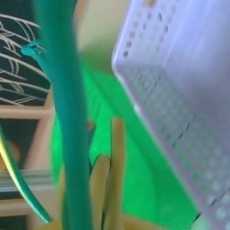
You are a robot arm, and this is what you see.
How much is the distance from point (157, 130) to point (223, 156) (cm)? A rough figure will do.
I'd say 8 centimetres.
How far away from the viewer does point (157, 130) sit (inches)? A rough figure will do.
The camera is 15 inches from point (157, 130).
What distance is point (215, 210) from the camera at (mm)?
Somewhere near 310 millimetres.
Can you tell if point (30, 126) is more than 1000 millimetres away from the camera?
no
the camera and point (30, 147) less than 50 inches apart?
yes
